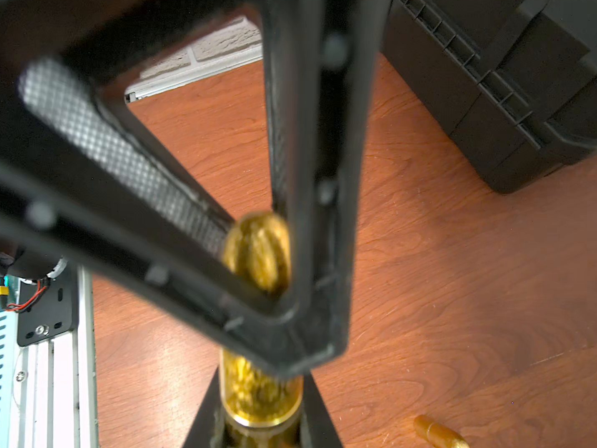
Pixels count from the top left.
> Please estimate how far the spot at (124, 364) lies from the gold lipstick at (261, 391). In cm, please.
Around 32.9 centimetres.
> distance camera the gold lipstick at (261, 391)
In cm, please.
That's 6.2 centimetres.
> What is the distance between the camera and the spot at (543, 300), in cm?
Looks like 34.3 centimetres.
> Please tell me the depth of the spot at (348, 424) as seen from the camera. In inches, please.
About 11.5 inches from the camera.
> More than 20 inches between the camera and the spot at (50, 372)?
no
